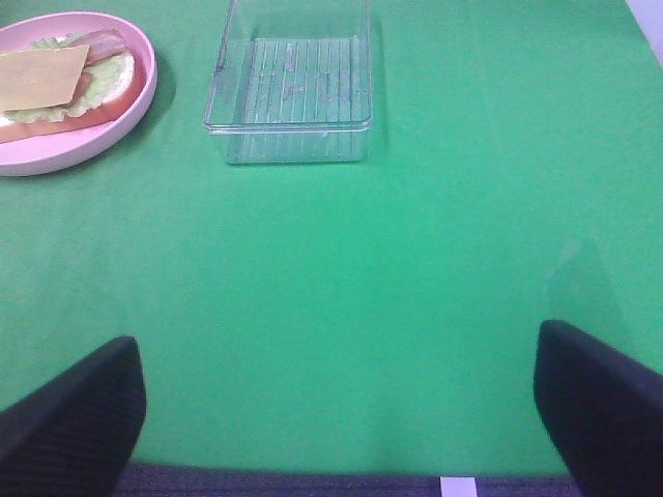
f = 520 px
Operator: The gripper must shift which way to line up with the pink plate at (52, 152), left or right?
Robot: Left.
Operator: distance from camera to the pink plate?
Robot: 0.451 metres.
